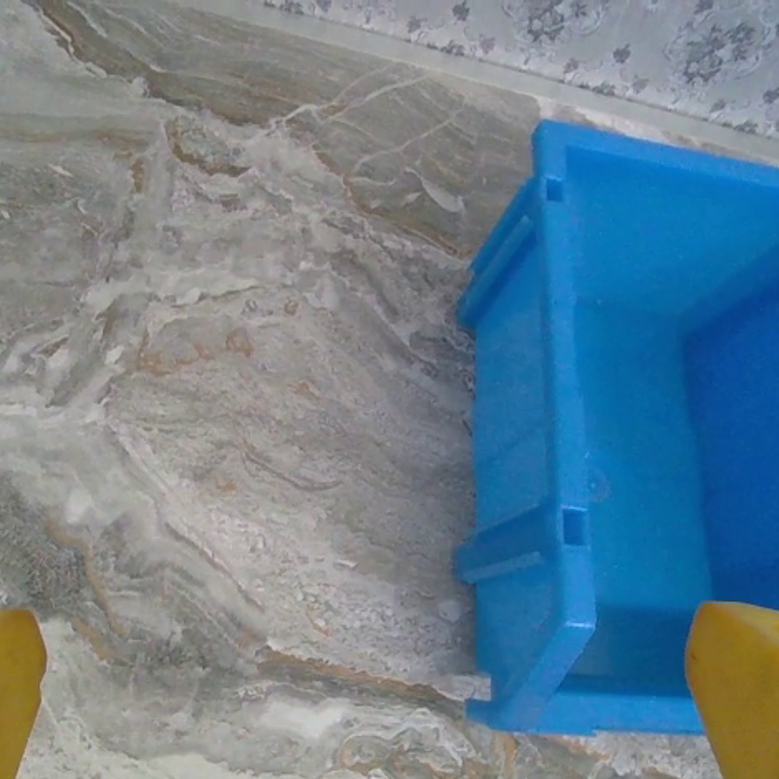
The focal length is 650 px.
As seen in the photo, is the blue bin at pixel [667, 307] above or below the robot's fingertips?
In the photo, the blue bin at pixel [667, 307] is above the robot's fingertips.
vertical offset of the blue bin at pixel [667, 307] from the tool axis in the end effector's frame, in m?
Move 0.04 m down.
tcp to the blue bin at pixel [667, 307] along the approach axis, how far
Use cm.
29 cm more.
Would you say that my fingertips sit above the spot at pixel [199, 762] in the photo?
Yes.
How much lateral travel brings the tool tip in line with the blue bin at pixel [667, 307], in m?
Something like 0.18 m right.
